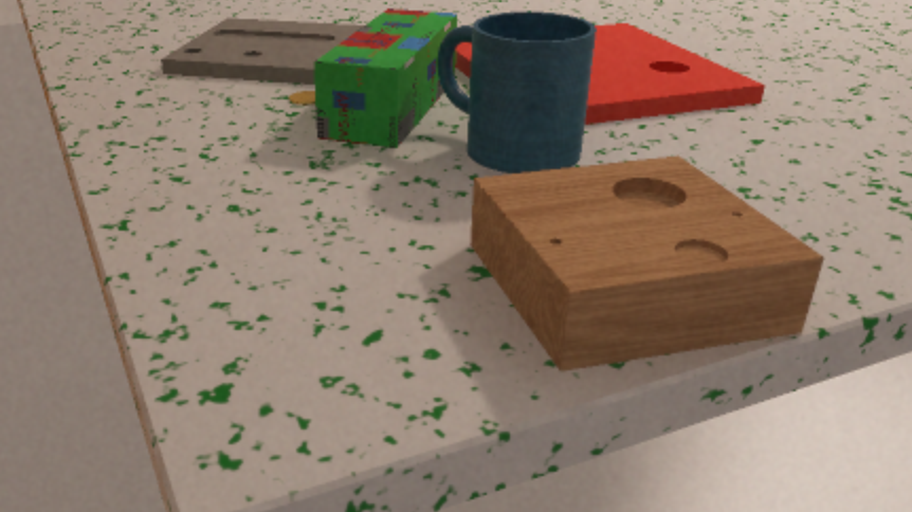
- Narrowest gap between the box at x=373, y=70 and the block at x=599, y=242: 0.13m
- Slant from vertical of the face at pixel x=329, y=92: 0 degrees
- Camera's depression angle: 29 degrees
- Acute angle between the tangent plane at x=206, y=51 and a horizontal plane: 2 degrees
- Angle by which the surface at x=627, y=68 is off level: 0 degrees
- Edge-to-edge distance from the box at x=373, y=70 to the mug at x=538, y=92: 0.01m
